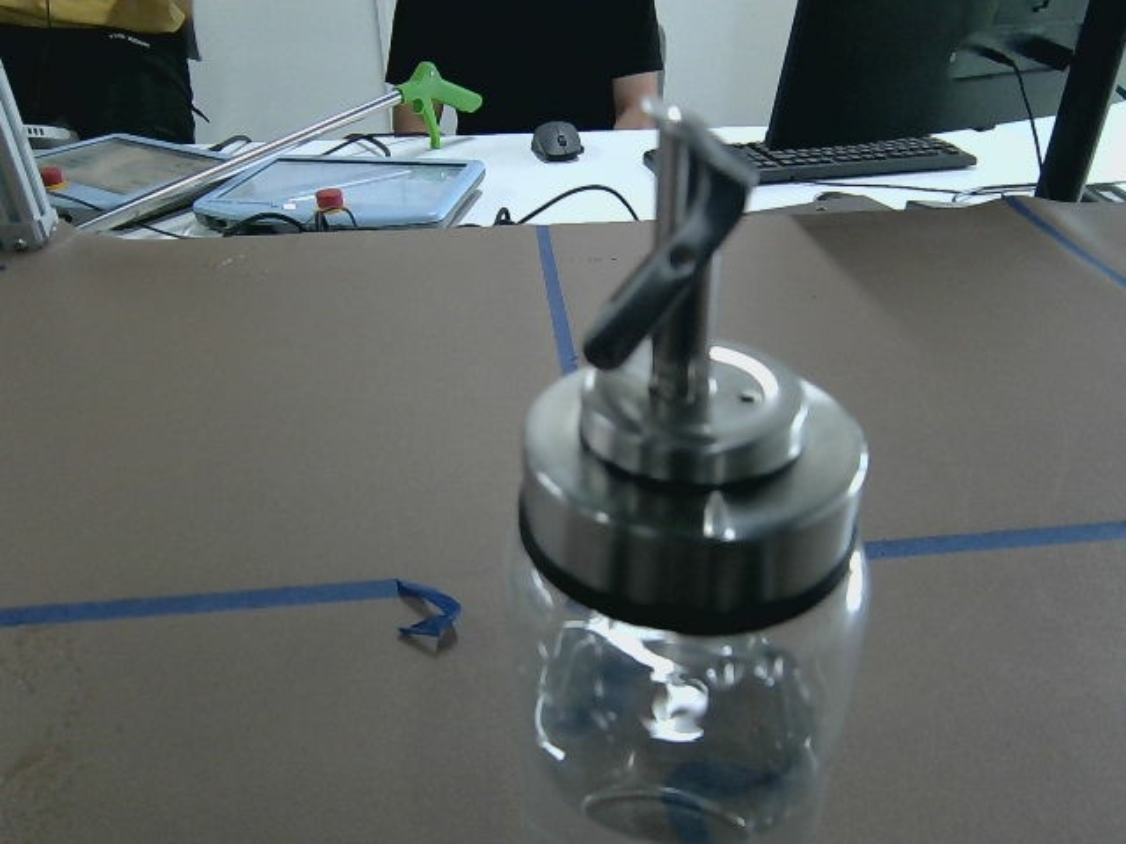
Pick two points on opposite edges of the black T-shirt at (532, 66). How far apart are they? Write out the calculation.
True size ≈ 49.4 cm
Edges: (387, 66), (660, 66)
Size in pixels = 660 - 387 = 273 px
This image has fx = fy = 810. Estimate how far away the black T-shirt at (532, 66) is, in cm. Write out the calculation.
Distance = focal length · true size / size in pixels = 810 · 49.4 / 273 = 146.6 cm
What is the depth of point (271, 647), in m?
0.30
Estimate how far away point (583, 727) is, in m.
0.14
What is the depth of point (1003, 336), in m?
0.50
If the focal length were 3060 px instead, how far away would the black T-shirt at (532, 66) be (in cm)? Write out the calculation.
Distance = focal length · true size / size in pixels = 3060 · 49.4 / 273 = 553.7 cm
